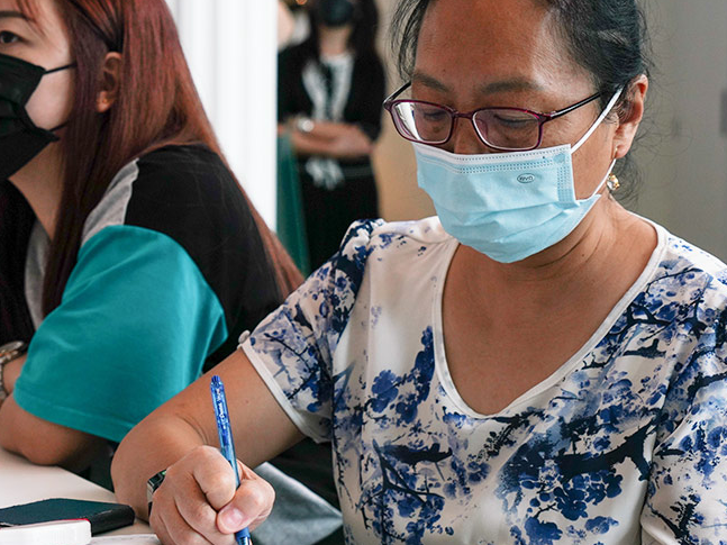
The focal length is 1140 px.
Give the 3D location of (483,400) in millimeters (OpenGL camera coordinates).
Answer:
(127, -136, -1206)

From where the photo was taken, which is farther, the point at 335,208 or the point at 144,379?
the point at 335,208

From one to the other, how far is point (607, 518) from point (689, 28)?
3696 mm

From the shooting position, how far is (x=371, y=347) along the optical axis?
130 centimetres

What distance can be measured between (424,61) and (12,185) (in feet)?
3.20

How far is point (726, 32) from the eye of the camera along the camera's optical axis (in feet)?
14.3

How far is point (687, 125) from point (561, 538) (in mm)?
3658

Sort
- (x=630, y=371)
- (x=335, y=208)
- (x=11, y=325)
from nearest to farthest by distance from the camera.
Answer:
(x=630, y=371) < (x=11, y=325) < (x=335, y=208)

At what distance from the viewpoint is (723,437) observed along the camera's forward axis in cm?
104

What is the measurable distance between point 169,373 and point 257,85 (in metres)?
1.06

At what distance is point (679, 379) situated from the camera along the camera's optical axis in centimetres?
109

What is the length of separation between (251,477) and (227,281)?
0.59 metres

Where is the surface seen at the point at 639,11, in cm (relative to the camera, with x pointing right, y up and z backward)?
(29, 27, -121)

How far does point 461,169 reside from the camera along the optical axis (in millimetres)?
1183

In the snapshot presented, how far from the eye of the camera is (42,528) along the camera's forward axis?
985 millimetres

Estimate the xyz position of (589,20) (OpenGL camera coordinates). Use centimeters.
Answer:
(23, 25, -115)

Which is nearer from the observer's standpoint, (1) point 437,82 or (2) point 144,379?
(1) point 437,82

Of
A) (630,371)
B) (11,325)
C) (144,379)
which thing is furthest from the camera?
(11,325)

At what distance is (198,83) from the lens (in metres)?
2.38

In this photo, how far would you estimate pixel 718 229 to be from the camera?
443cm

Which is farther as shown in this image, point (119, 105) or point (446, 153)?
point (119, 105)

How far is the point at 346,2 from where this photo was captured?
4.26 meters

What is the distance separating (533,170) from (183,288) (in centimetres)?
58
